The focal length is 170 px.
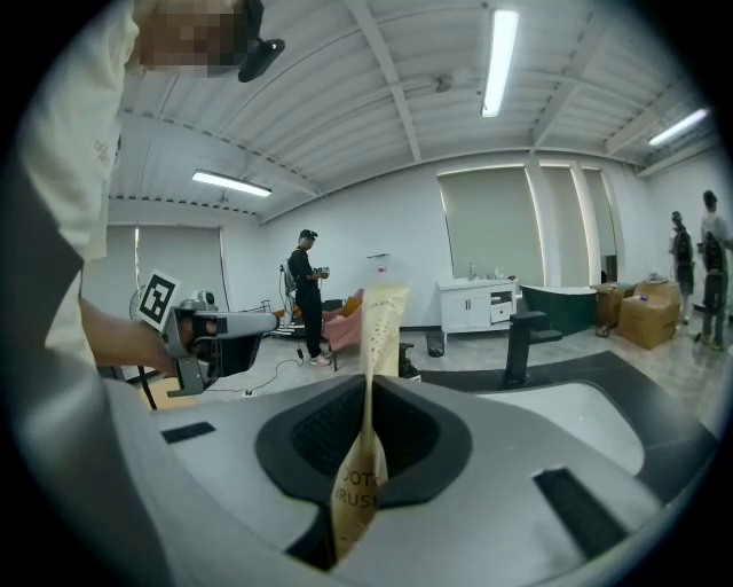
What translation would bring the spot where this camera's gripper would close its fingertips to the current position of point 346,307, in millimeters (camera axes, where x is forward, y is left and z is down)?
(2395, 294, 243)

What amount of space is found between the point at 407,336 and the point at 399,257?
4.302 ft

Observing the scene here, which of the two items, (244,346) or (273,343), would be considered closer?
(244,346)

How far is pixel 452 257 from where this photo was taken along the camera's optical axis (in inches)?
100.06

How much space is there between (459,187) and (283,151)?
273.6cm

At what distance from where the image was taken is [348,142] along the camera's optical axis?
2.01m

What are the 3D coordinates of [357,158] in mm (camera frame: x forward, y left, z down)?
(2431, 147, -2106)

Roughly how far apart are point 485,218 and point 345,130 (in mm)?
2392

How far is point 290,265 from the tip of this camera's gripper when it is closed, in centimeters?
209.7

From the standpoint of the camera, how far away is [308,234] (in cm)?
210.6

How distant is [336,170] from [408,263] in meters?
2.08

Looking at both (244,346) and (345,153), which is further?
(345,153)

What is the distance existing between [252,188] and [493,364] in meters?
3.84

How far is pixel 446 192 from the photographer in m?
2.46

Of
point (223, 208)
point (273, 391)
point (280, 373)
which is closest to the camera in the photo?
point (273, 391)

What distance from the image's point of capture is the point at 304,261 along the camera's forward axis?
1.95 metres

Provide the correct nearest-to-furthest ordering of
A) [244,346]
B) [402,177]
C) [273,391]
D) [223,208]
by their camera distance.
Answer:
[244,346], [273,391], [402,177], [223,208]

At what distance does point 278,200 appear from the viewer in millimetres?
3398

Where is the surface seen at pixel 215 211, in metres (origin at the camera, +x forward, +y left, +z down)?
(2.891, 3.334, -1.681)

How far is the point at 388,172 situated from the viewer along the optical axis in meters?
2.71

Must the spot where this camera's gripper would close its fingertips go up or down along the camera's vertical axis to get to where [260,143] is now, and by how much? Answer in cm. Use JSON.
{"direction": "up", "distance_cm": 191.1}

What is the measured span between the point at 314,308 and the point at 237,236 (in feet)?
10.23

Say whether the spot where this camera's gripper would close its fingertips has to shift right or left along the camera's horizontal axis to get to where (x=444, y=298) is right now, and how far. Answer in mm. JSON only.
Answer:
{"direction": "right", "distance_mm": 1039}

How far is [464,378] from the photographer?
42.8cm

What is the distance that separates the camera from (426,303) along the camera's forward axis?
2.73 metres

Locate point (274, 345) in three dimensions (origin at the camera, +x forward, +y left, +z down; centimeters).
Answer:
(297.4, 177.2, 111.1)

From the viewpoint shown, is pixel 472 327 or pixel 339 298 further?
pixel 339 298
